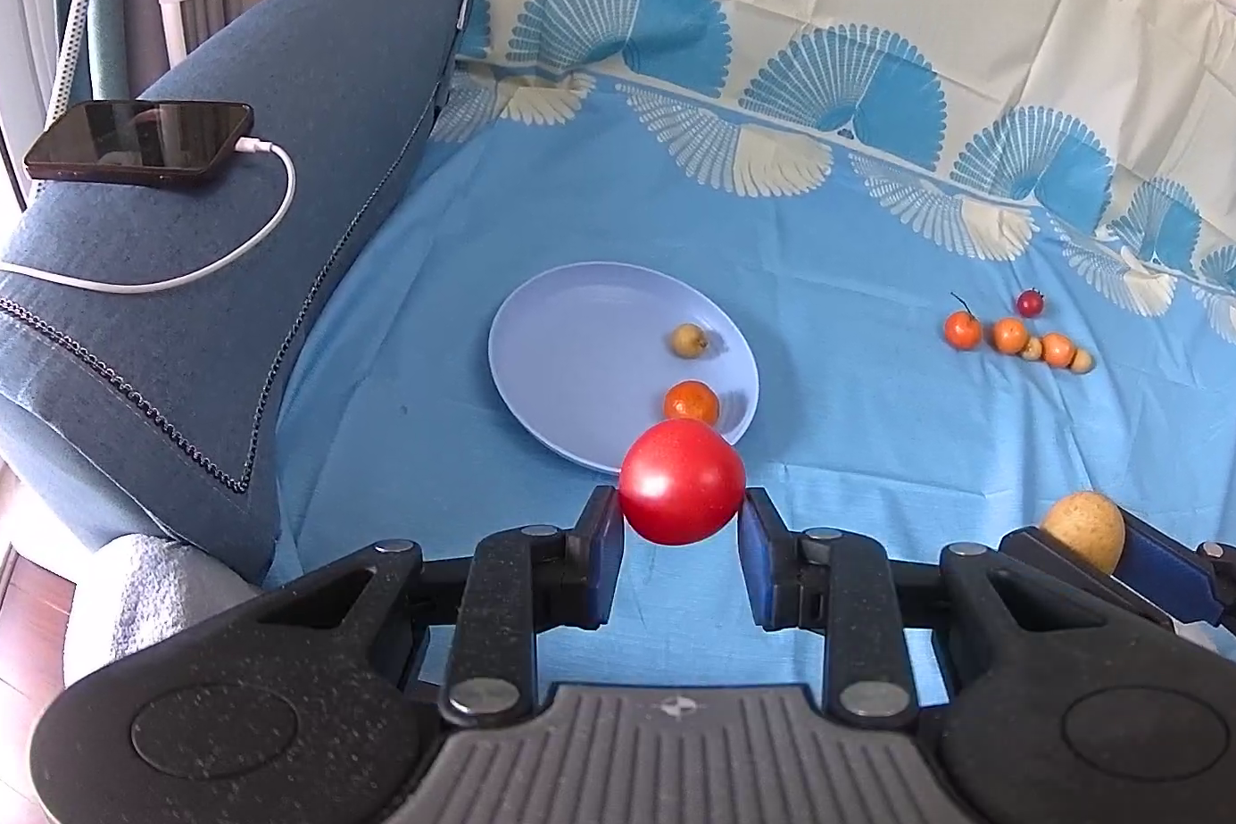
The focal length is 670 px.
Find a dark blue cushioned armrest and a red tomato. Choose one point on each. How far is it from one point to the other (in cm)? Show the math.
Dark blue cushioned armrest: at (134, 412), depth ≈ 22.5 cm
Red tomato: at (680, 480), depth ≈ 13.6 cm
Difference across the image ≈ 25.0 cm
Depth difference = 22.5 − 13.6 = 8.9 cm
Total distance = √(difference across the image² + depth difference²) = √(25.0² + 8.9²) = 26.5 cm
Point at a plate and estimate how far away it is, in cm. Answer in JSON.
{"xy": [585, 363], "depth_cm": 47.1}
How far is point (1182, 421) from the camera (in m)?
0.62
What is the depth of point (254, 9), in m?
0.43
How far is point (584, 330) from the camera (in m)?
0.49
